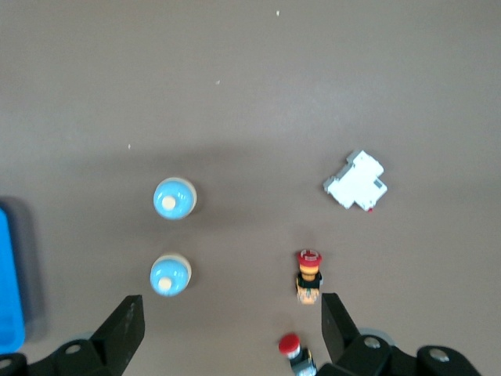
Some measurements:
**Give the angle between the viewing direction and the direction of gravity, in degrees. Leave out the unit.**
10

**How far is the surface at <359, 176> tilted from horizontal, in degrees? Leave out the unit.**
1

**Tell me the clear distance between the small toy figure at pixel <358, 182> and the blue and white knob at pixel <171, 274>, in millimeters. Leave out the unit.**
240

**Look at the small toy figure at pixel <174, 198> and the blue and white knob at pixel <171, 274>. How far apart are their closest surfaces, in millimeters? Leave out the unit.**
71

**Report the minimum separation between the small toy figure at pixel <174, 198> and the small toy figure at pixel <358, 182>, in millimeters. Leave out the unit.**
188

